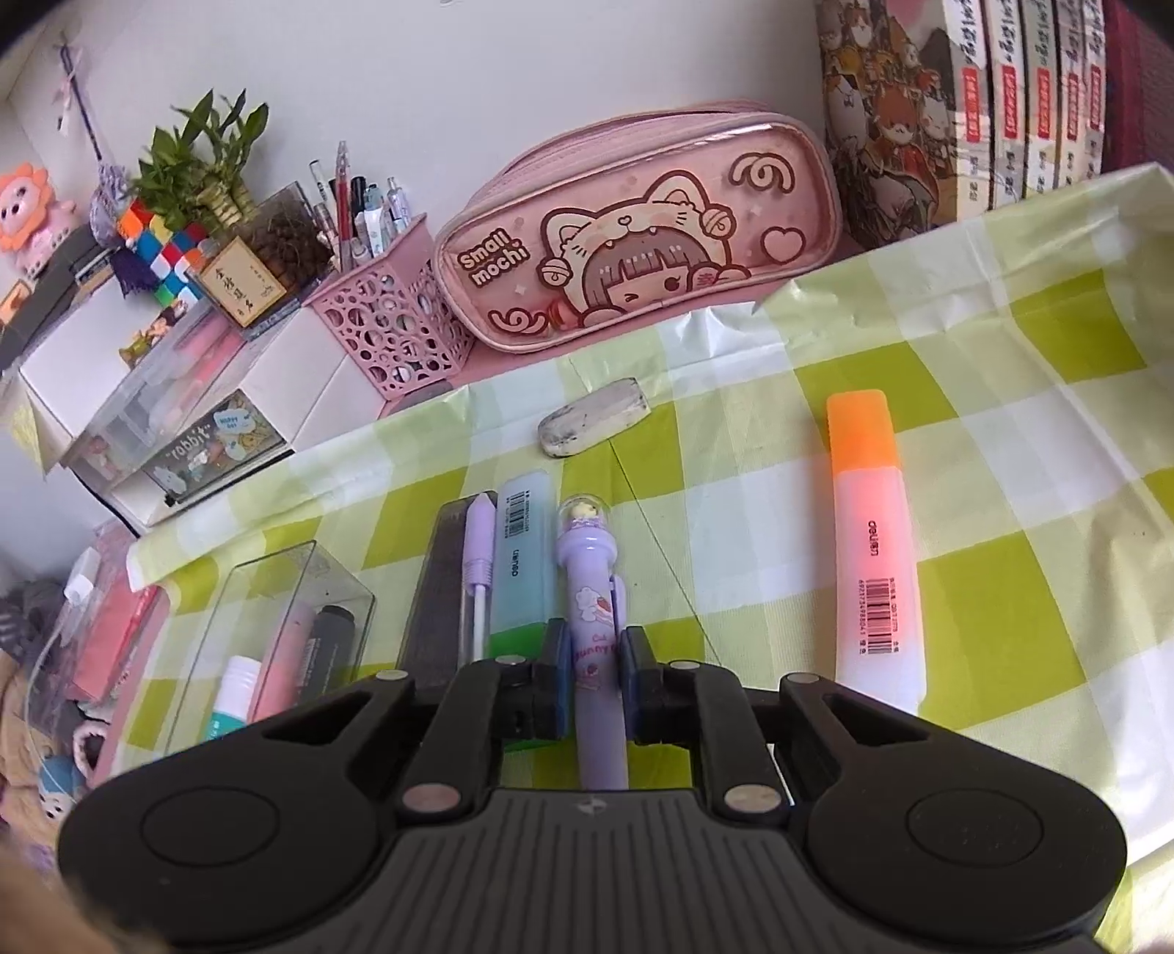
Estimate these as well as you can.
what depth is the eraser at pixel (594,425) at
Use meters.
Its depth is about 0.236 meters.
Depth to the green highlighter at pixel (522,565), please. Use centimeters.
It's about 19.2 centimeters away.
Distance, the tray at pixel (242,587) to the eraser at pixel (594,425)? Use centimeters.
roughly 25.2 centimeters
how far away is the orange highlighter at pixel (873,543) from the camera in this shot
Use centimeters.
Around 14.0 centimeters.
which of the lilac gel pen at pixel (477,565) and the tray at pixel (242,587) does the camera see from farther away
The tray is farther.
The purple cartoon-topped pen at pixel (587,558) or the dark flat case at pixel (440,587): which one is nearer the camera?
The purple cartoon-topped pen.
